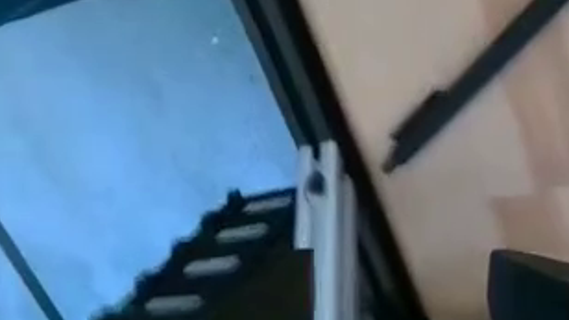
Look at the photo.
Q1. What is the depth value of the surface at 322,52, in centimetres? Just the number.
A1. 26.4

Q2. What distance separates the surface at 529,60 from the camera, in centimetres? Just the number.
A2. 21.9

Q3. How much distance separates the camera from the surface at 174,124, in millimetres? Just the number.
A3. 1320

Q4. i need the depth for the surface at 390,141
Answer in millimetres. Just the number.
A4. 265

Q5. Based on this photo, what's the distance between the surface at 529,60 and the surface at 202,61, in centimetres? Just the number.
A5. 103.6

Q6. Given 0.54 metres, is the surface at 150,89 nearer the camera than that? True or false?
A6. False

